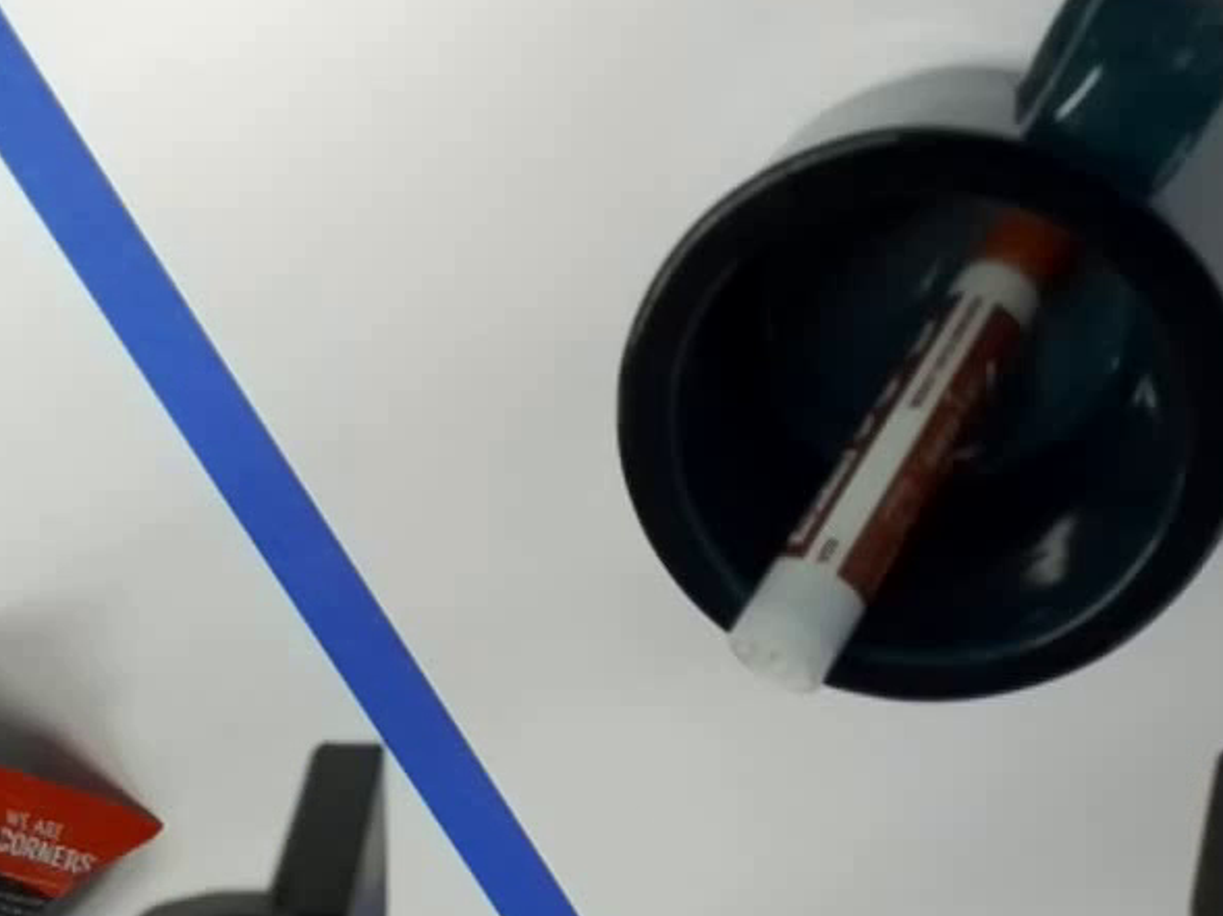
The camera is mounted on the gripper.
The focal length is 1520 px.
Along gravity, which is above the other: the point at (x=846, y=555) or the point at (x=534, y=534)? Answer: the point at (x=846, y=555)
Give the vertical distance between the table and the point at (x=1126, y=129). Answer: 8.7 centimeters
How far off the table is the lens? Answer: 35.0 centimeters
